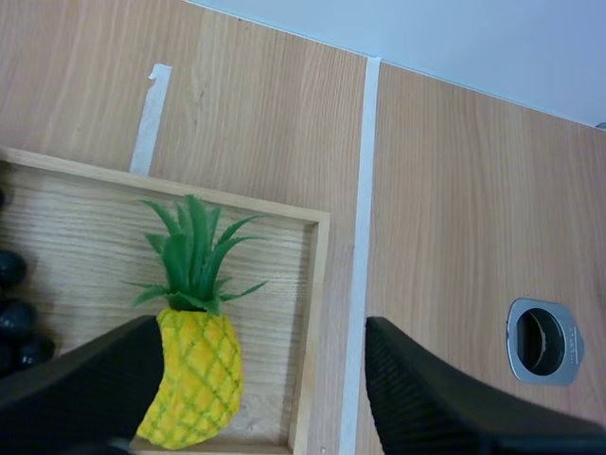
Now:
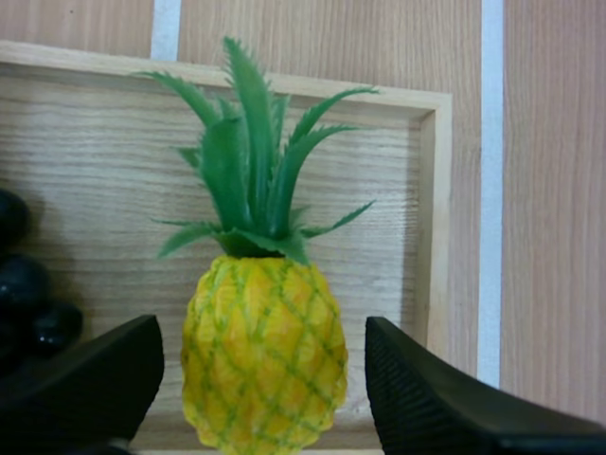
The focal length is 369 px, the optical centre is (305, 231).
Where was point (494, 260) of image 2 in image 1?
[358, 323]
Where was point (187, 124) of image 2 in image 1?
[151, 215]
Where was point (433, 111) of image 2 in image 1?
[317, 223]
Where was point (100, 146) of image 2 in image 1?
[87, 225]
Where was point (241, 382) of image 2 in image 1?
[171, 387]
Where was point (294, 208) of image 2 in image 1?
[219, 279]
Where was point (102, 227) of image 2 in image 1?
[79, 282]
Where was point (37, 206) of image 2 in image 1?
[32, 263]
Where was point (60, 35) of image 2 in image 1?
[67, 144]
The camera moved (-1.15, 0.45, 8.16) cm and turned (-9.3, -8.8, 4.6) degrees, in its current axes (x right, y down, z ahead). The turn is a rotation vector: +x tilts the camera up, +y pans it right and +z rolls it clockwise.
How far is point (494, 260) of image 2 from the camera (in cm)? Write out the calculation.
In image 1: (358, 323)
Lens distortion: small
Without the rotation = (358, 323) rotated by (9.3, 8.8, -4.6) degrees = (420, 257)
Shift in x = 420 - 494 = -74 px
Pixels from centre = 420 - 305 = 115 px
Depth = (focal length * move right - pixels from centre * move ahead) / shift = (369 * (-1.15) - 115 * 8.16) / (-74) = (-424.35 - 938.4) / (-74) = -1362.75 / (-74) = 18.4 cm
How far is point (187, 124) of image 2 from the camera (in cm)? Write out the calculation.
In image 1: (151, 215)
Lens distortion: small
Without the rotation = (151, 215) rotated by (9.3, 8.8, -4.6) degrees = (209, 166)
Shift in y = 166 - 124 = 42 px
Pixels from centre = 166 - 231 = -65 px
Depth = (focal length * move down - pixels from centre * move ahead) / shift = (369 * 0.45 - (-65) * 8.16) / 42 = (166.05 - (-530.4)) / 42 = 696.45 / 42 = 16.6 cm
